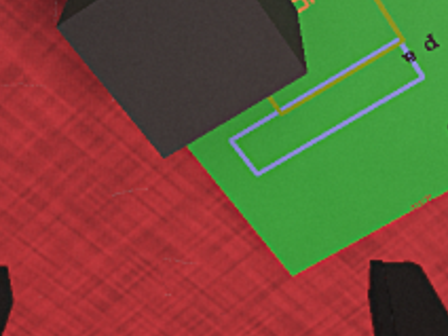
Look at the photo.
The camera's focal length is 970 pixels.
From the viewpoint, the surface at 343,11 is farther than the cube seen at 184,22 by approximately 2.0 in.
Of the two, the surface at 343,182 and the surface at 279,74, the farther is the surface at 343,182.
Of the two, the surface at 125,334 and the surface at 121,80, the one nearest the camera is the surface at 121,80.
By my estimate, the surface at 398,237 is 14.6 in from the camera.
The surface at 83,13 is at a depth of 10.3 in.
